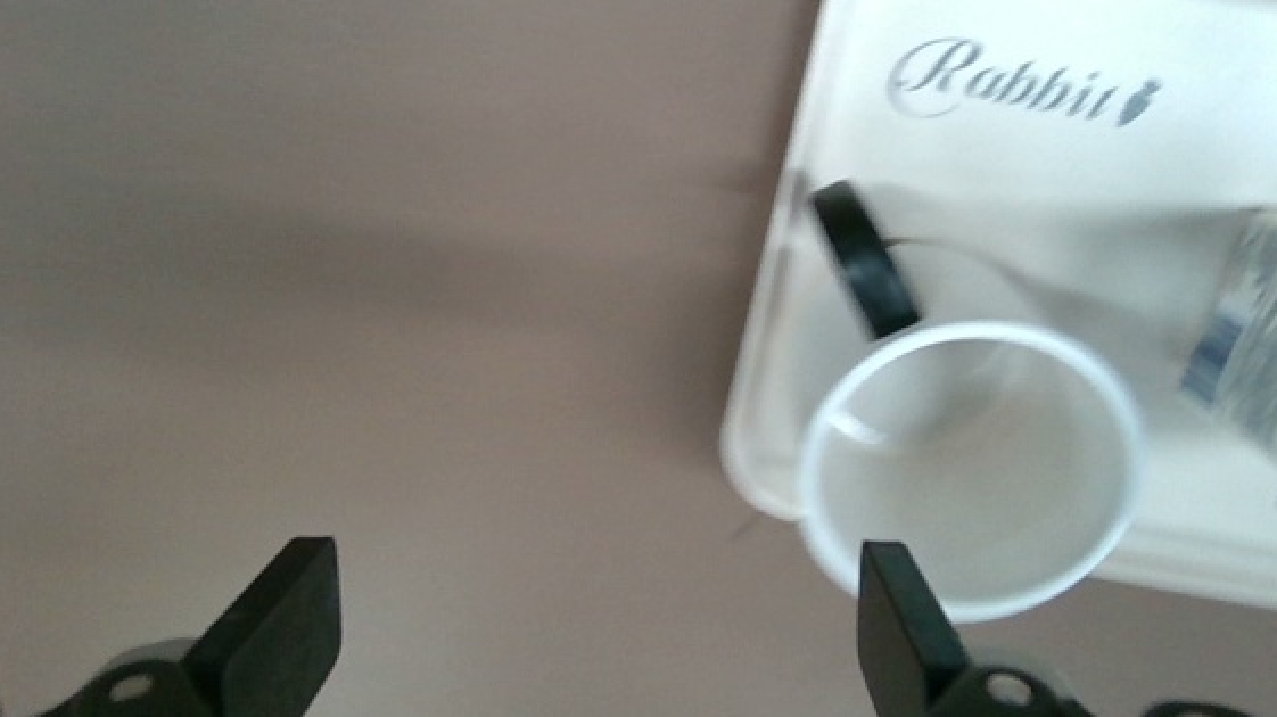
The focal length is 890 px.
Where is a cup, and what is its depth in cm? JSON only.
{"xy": [977, 440], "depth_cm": 31.7}
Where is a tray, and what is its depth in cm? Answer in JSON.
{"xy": [1080, 110], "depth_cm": 29.2}
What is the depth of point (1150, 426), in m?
0.33
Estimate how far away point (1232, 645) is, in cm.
36.1
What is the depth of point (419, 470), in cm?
35.4
